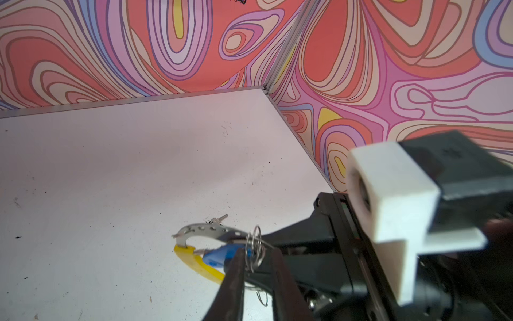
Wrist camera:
how far to strafe and how far to raise or lower to aim at the yellow sleeve seen at 199,264
(a) 1.8 inches to the right, then 2.0 inches up
(b) 1.8 inches to the left, then 2.0 inches down
(c) 1.8 inches to the right, then 2.0 inches down
(d) 1.8 inches to the left, then 2.0 inches up

b

How far away does the yellow sleeve seen at 199,264 sit from the point where this was shot?
(a) 5.8 inches
(b) 8.1 inches

a

